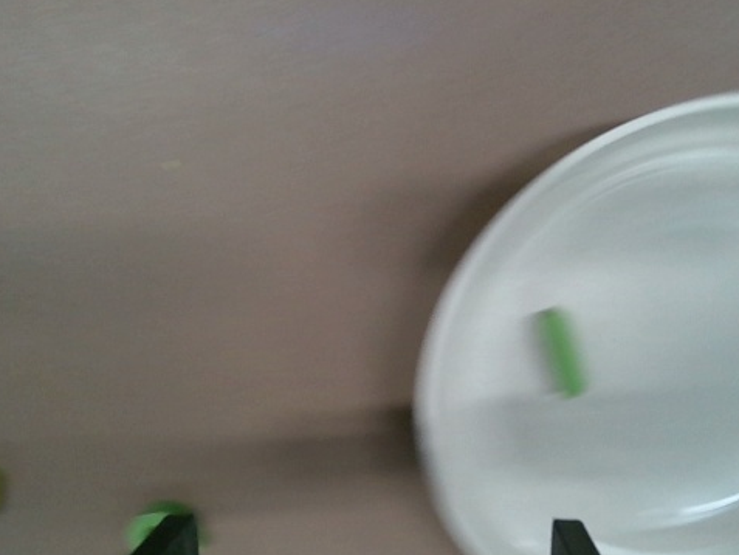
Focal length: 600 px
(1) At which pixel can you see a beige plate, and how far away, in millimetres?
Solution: (725, 250), 195 mm
